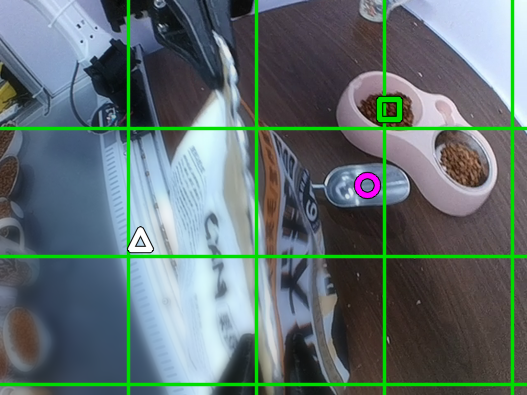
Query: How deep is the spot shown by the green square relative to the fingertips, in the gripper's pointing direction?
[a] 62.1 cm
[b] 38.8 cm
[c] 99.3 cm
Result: b
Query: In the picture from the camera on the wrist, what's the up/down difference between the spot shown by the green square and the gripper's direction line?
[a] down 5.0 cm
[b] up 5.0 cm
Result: b
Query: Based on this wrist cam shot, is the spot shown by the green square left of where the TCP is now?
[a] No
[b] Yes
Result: a
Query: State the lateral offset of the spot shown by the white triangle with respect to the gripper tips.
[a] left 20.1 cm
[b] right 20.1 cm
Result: a
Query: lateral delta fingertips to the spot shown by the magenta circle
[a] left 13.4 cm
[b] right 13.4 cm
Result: b
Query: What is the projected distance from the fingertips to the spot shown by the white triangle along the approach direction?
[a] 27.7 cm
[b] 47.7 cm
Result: a
